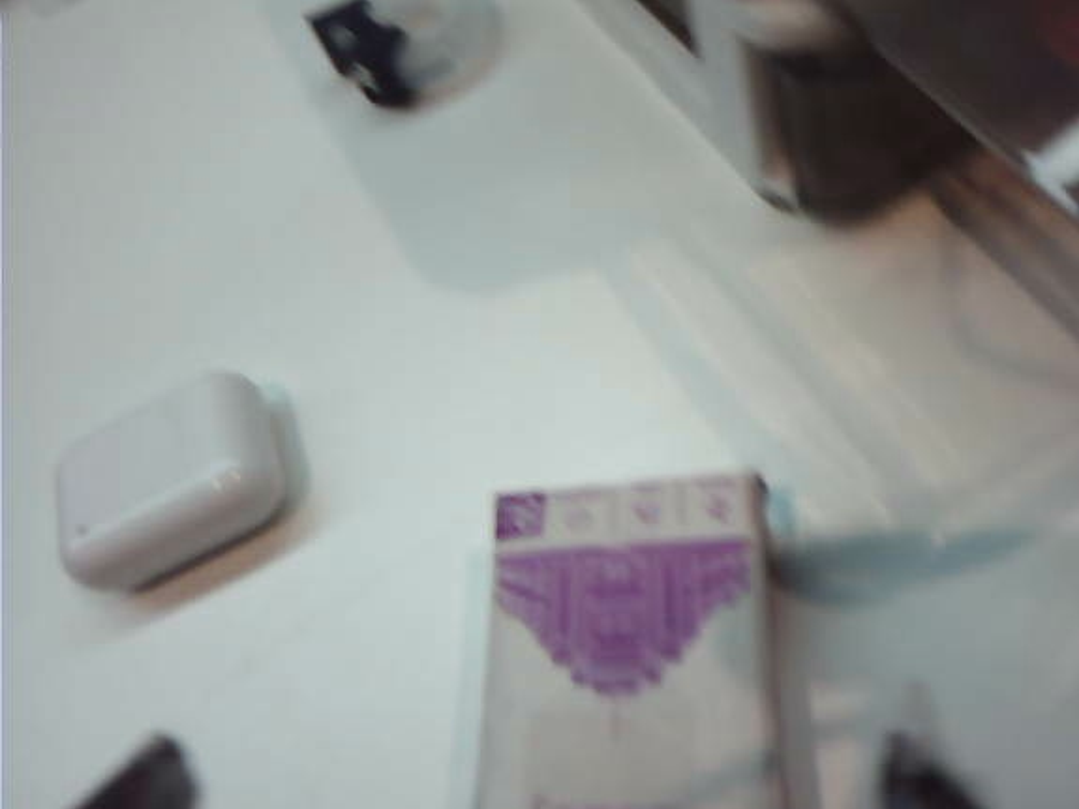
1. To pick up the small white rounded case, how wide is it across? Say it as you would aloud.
forty-one millimetres
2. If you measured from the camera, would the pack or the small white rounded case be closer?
the pack
